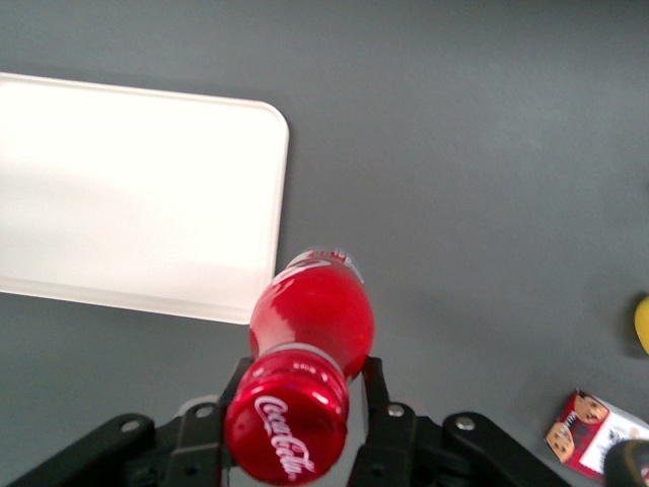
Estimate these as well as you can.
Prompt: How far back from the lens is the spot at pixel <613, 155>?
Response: approx. 457 mm

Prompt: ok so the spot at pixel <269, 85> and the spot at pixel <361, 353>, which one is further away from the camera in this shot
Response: the spot at pixel <269, 85>

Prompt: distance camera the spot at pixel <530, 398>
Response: approx. 495 mm

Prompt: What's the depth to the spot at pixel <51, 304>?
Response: approx. 502 mm

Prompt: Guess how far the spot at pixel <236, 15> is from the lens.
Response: approx. 453 mm

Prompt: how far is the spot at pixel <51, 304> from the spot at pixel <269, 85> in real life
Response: approx. 395 mm

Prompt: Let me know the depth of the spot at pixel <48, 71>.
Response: approx. 468 mm

